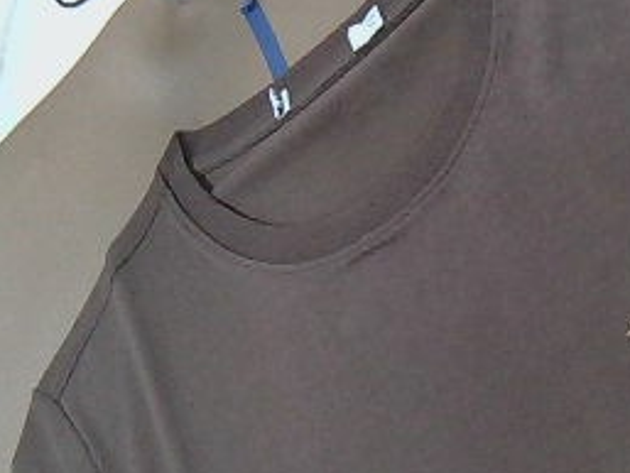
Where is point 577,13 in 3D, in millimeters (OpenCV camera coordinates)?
(101, -86, 432)

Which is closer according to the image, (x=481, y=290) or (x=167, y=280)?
(x=481, y=290)

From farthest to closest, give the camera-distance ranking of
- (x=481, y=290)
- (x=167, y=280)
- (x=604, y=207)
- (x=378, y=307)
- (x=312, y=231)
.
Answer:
(x=167, y=280) → (x=312, y=231) → (x=378, y=307) → (x=481, y=290) → (x=604, y=207)

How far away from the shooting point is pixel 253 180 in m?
0.53

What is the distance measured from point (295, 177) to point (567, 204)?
0.464 feet

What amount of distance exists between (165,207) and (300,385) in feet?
0.42

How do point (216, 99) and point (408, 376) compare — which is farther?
point (216, 99)

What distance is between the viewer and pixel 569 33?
0.43 meters

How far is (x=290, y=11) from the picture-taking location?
53.6 cm

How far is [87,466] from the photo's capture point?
0.57 meters

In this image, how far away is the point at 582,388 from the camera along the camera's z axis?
0.40 m

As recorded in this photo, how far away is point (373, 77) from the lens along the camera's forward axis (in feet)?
1.62

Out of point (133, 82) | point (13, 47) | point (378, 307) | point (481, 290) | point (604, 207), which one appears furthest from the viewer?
point (13, 47)

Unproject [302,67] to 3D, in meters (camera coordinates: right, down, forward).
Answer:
(-0.005, -0.076, 0.522)

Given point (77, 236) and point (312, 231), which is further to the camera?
point (77, 236)

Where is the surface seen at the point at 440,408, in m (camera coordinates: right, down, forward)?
(0.049, 0.067, 0.439)

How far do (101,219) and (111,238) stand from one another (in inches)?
0.57

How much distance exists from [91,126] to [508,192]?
26.6 centimetres

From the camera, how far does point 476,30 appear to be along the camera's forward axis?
46.2cm

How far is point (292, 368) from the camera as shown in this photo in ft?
1.62

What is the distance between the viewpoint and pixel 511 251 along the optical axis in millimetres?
431

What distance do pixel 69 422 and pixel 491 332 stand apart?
9.85 inches

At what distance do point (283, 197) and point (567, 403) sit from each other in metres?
0.17
